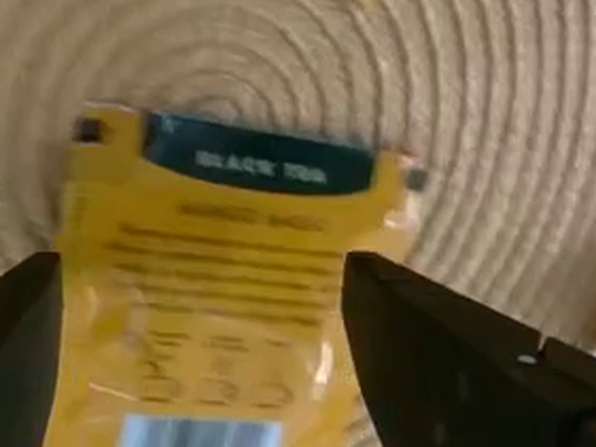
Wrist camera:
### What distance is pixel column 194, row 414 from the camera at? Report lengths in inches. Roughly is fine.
5 in

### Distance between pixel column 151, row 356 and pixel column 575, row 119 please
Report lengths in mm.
93 mm

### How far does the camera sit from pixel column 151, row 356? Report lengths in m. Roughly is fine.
0.12 m

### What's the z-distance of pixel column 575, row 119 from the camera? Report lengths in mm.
145 mm

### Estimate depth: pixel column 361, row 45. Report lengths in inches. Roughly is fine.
5 in

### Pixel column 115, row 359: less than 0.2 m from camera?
yes

